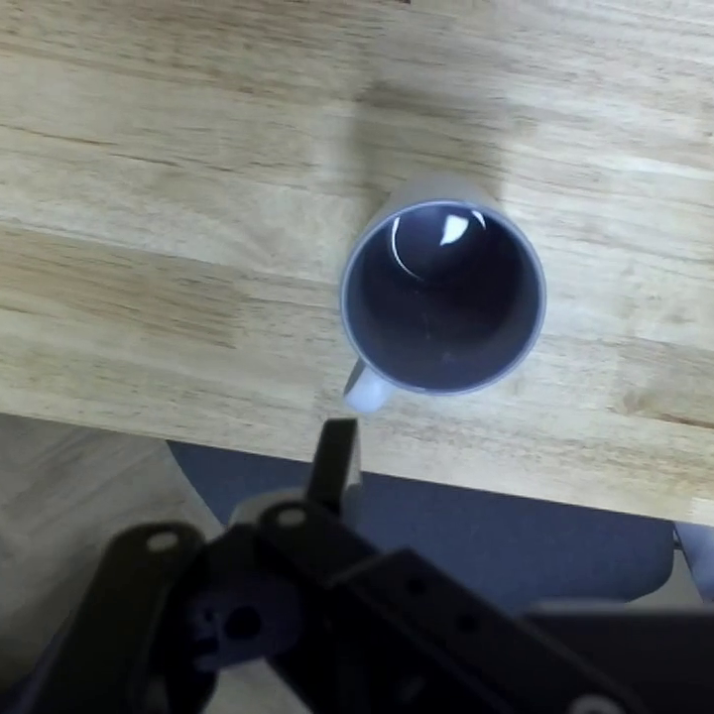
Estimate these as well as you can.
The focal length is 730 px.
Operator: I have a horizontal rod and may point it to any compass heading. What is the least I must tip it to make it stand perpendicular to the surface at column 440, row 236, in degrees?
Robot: 89°
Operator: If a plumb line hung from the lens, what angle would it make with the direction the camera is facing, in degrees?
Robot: 23°
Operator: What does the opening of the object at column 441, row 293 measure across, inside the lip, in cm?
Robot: 7.8 centimeters
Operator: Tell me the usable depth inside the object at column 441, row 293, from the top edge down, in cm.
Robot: 12.2 centimeters
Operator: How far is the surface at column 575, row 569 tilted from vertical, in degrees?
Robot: 88°
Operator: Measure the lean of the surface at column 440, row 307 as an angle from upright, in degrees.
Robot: 6°
